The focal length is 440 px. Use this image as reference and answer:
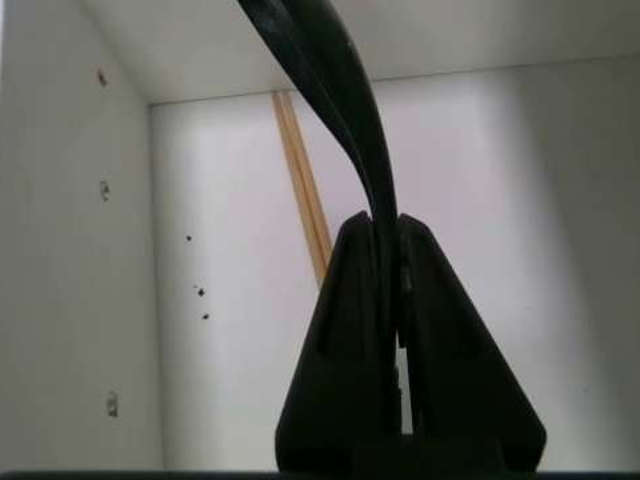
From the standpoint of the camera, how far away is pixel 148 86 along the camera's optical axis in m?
0.286

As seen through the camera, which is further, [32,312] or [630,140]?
[630,140]

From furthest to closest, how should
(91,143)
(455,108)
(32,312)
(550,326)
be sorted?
1. (455,108)
2. (550,326)
3. (91,143)
4. (32,312)

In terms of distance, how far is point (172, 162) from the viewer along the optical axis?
29.6 centimetres

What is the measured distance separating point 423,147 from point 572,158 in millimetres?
102

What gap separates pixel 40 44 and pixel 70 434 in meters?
0.150

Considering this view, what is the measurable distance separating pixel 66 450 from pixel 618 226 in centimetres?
31.4

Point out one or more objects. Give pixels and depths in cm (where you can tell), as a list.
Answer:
- spoon handle (328, 92)
- white drawer floor (556, 267): 26.1 cm

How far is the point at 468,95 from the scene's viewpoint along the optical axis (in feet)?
0.977

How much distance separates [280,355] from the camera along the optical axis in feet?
0.838

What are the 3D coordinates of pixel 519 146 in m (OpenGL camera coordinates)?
(0.136, 0.064, -0.286)

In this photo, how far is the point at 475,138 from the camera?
289 mm

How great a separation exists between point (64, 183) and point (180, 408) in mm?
140

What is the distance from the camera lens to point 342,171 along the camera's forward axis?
28.6 cm

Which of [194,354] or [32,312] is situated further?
[194,354]

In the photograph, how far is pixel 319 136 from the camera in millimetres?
295

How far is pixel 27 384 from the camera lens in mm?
144

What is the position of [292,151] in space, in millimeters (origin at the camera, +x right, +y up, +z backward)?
(-18, 59, -291)
